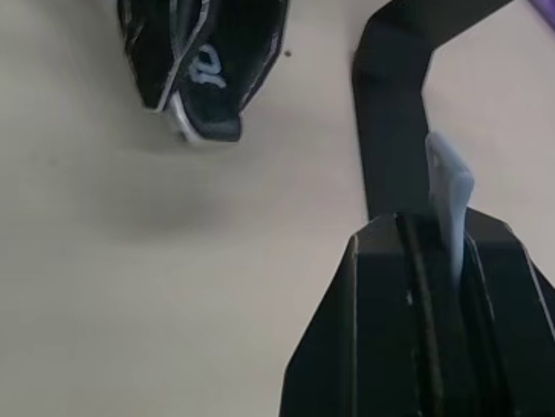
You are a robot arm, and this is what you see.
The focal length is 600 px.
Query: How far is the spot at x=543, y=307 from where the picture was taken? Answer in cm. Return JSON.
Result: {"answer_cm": 6.4}
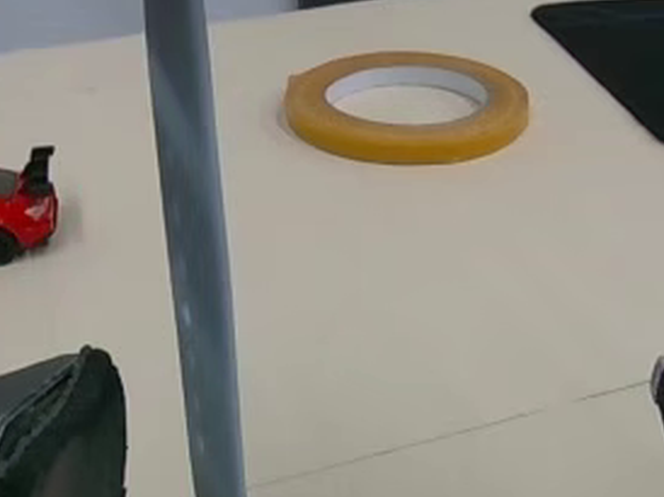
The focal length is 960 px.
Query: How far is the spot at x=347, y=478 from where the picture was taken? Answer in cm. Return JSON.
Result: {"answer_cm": 26.0}
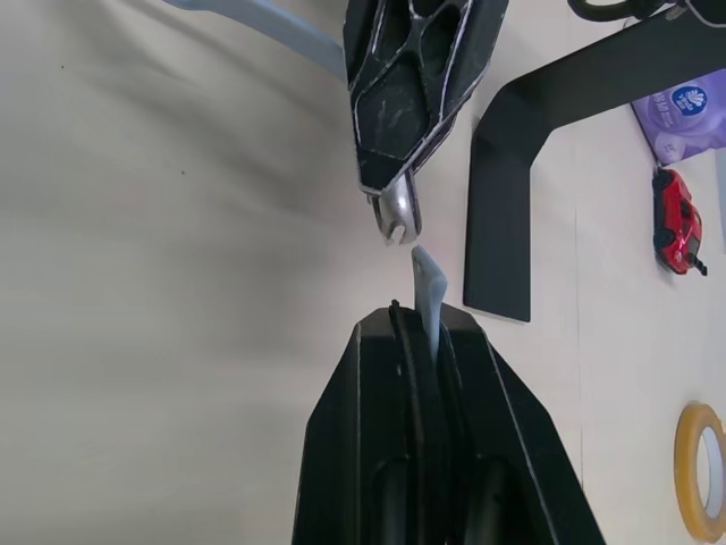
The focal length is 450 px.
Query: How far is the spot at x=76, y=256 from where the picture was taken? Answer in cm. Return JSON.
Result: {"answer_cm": 11.5}
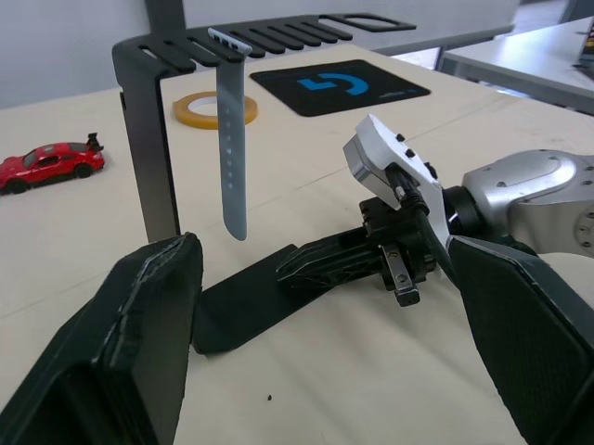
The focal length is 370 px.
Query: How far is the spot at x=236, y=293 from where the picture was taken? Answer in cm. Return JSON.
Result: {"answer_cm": 26.4}
